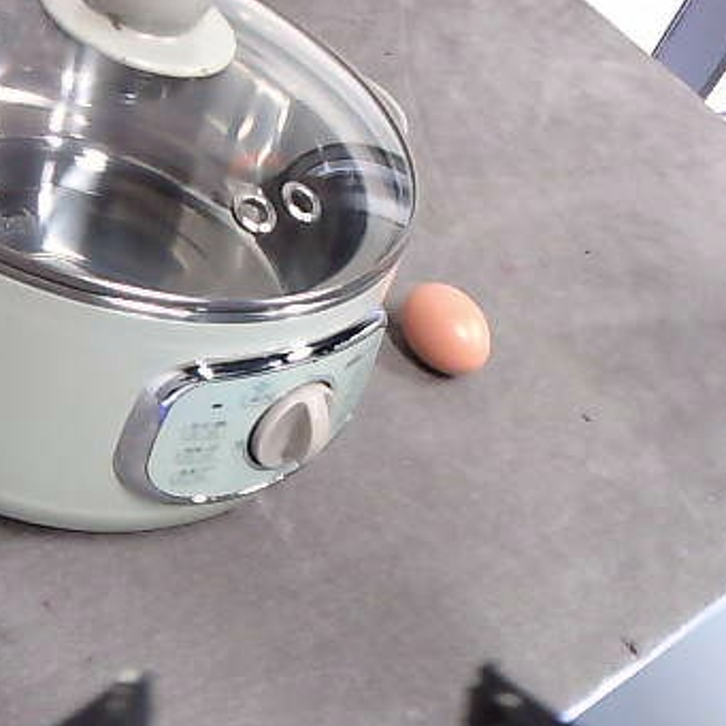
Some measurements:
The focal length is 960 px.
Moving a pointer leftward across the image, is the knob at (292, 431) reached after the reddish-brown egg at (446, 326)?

yes

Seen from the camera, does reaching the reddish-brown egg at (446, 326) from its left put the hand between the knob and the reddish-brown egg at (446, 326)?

yes

